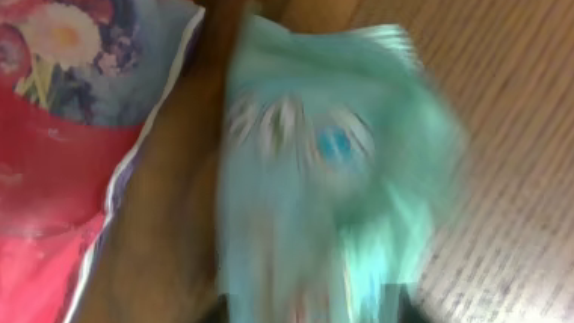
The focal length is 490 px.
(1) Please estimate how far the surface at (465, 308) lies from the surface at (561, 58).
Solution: Around 0.094 m.
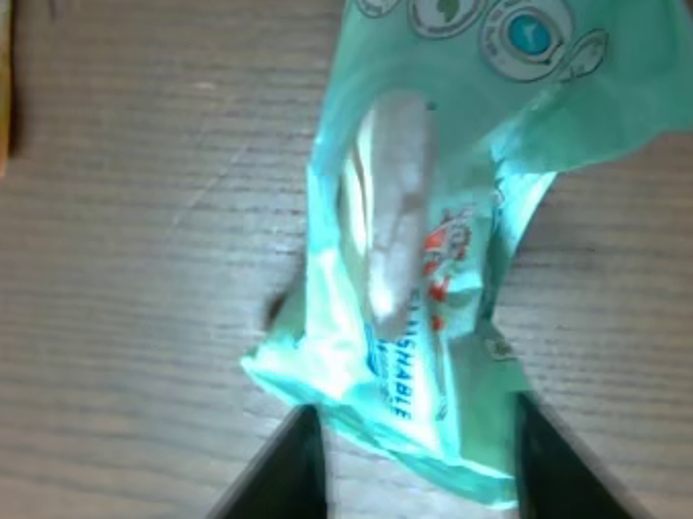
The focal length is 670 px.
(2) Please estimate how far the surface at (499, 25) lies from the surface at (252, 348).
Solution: Around 0.114 m.
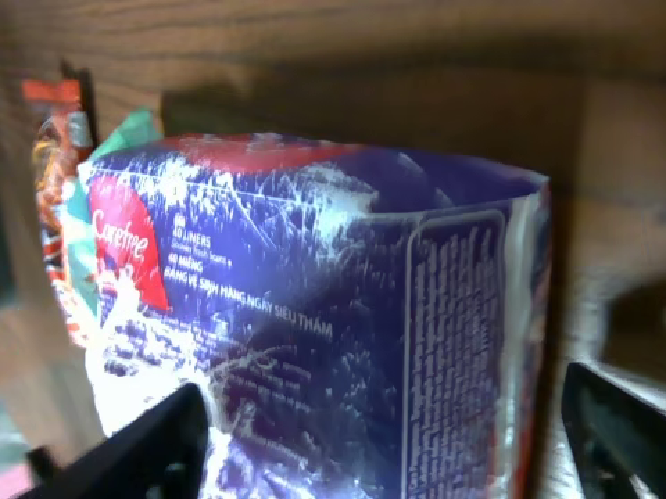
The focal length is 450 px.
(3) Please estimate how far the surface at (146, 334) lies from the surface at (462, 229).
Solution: Around 0.078 m.
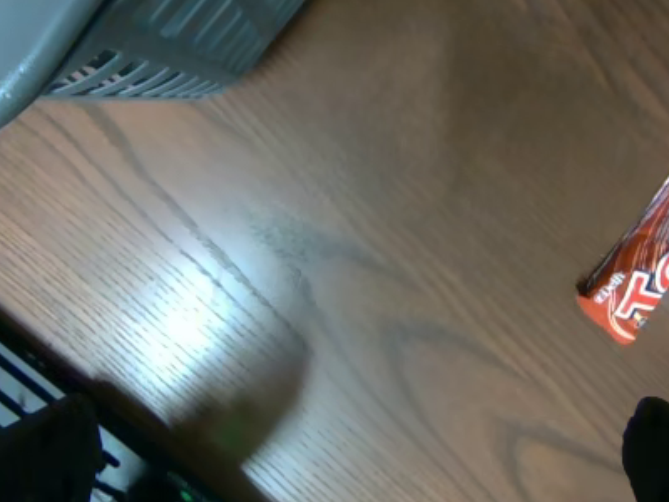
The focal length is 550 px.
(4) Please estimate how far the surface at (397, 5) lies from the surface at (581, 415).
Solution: Around 0.306 m.
